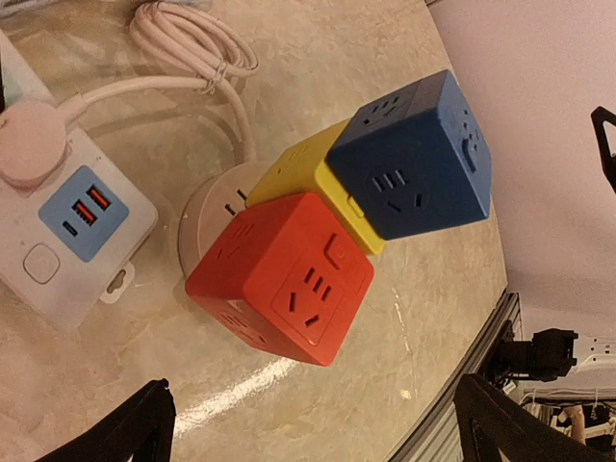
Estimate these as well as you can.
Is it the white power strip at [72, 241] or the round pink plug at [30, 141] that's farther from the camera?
the white power strip

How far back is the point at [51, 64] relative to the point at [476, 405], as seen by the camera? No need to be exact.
65mm

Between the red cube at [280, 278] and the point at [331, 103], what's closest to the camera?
the red cube at [280, 278]

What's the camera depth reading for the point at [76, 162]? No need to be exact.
132mm

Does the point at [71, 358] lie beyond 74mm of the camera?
yes

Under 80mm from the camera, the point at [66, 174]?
no

